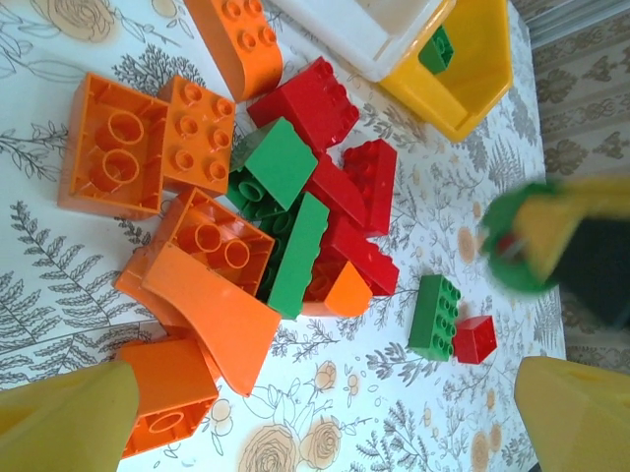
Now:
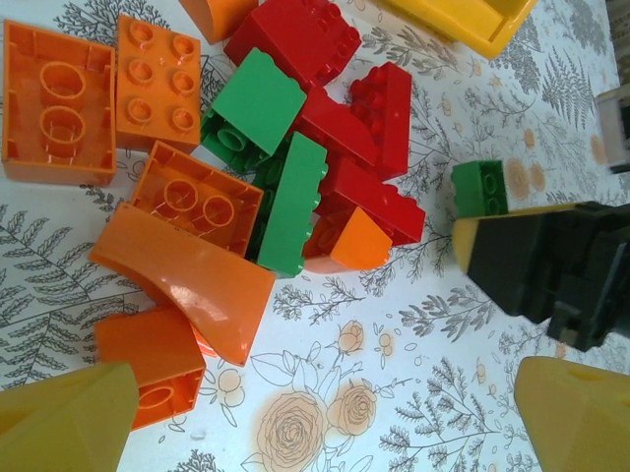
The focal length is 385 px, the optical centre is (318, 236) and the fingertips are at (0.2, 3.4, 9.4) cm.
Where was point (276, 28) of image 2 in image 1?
[299, 102]
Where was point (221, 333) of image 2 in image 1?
[235, 366]
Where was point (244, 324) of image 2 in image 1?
[253, 359]
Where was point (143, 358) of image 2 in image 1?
[158, 384]
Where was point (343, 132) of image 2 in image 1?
[341, 194]
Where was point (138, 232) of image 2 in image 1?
[178, 269]
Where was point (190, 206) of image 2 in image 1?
[215, 247]
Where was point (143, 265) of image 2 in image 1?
[178, 299]
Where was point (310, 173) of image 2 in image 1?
[315, 228]
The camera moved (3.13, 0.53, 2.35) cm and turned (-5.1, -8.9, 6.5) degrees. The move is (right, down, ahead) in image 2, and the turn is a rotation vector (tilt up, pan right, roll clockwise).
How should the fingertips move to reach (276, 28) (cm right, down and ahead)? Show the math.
Same point in image 1: (299, 102)
Lens distortion: small
Without the rotation = (299, 102) rotated by (5.1, 8.9, -6.5) degrees = (342, 62)
Shift in x = 342 - 276 = 66 px
Pixels from centre = 342 - 318 = 24 px
Depth = (focal length * move right - pixels from centre * move ahead) / shift = (385 * 3.13 - 24 * 2.35) / 66 = (1205.05 - 56.4) / 66 = 1148.65 / 66 = 17.4 cm
Right of the camera = (x - centre x) * depth / focal length = (276 - 318) * 17.4 / 385 = -1.9 cm
Down from the camera = (y - centre y) * depth / focal length = (28 - 236) * 17.4 / 385 = -9.4 cm
Offset = (right, down, depth) - fingertips = (-1.9, -9.4, 17.4) - (0.2, 3.4, 9.4) = (-2.1, -12.8, 8.0) cm
Would the fingertips close on that exact spot? no
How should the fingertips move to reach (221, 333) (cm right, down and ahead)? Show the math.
Same point in image 1: (235, 366)
Lens distortion: small
Without the rotation = (235, 366) rotated by (5.1, 8.9, -6.5) degrees = (310, 332)
Shift in x = 310 - 221 = 89 px
Pixels from centre = 310 - 318 = -8 px
Depth = (focal length * move right - pixels from centre * move ahead) / shift = (385 * 3.13 - (-8) * 2.35) / 89 = (1205.05 - (-18.8)) / 89 = 1223.85 / 89 = 13.8 cm
Right of the camera = (x - centre x) * depth / focal length = (221 - 318) * 13.8 / 385 = -3.5 cm
Down from the camera = (y - centre y) * depth / focal length = (333 - 236) * 13.8 / 385 = 3.5 cm
Offset = (right, down, depth) - fingertips = (-3.5, 3.5, 13.8) - (0.2, 3.4, 9.4) = (-3.7, 0.1, 4.4) cm
Would the fingertips close on that exact spot? no
